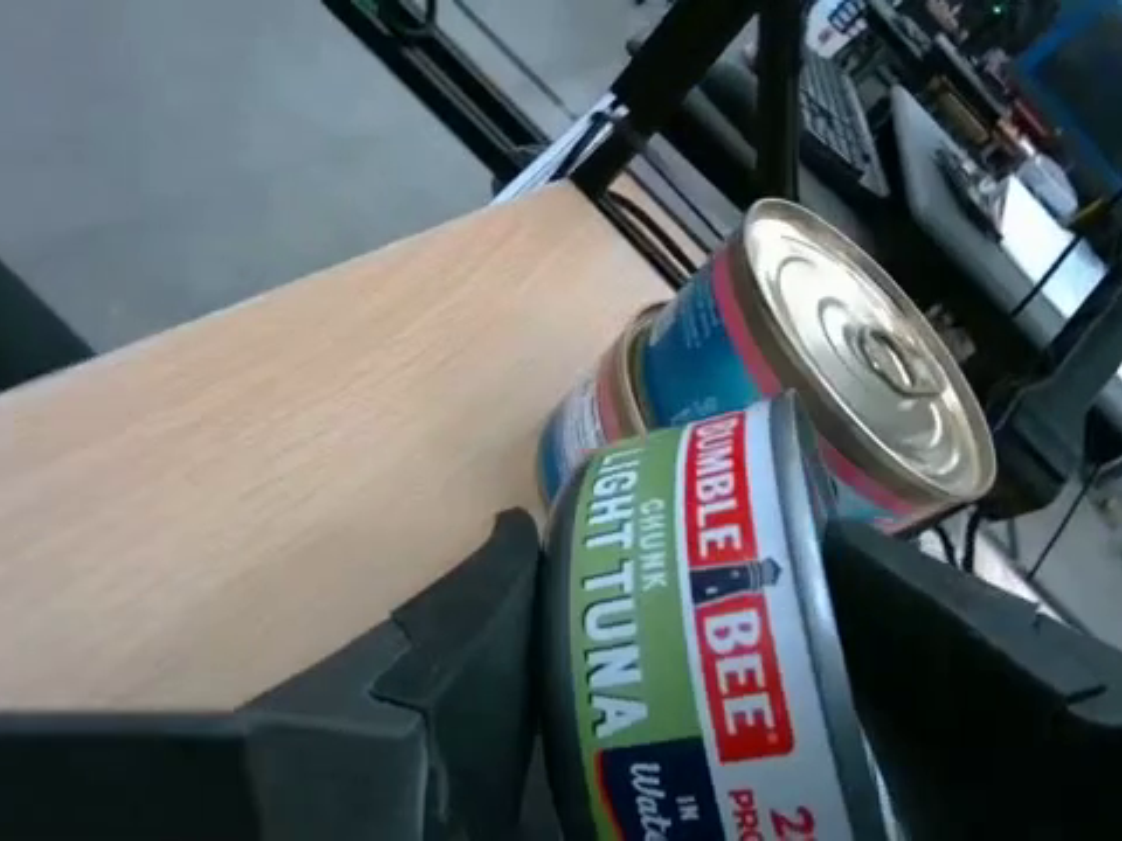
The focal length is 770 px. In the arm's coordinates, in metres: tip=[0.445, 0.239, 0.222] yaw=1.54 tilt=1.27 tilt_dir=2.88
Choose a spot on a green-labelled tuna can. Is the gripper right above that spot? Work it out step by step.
Green-labelled tuna can: pixel (718, 610)
Spot straight below the gripper: (699, 555)
Offset right in the picture: about -0.009 m (measured in the arm's xy plane; from this camera angle, the point appears right of the landing spot)
Offset up in the picture: about -0.020 m
Picture right, in the arm's axes = (cos(yaw), sin(yaw)) = (cos(1.54), sin(1.54)) = (0.031, 1.000)
Picture up, in the arm's axes = (-sin(yaw), cos(yaw)) = (-1.000, 0.031)
Move = offset right * picture right + offset up * picture up = -0.009 * (0.031, 1.000) + (-0.020) * (-1.000, 0.031) = (0.020, -0.010) m
Target = tip + move = (0.445, 0.239) + (0.020, -0.010) = (0.465, 0.229) m
Length of the move = sqrt(0.020^2 + (-0.010)^2) = 0.022 m
Lined up (within 0.02 m)? 0.022 >= 0.02, so no
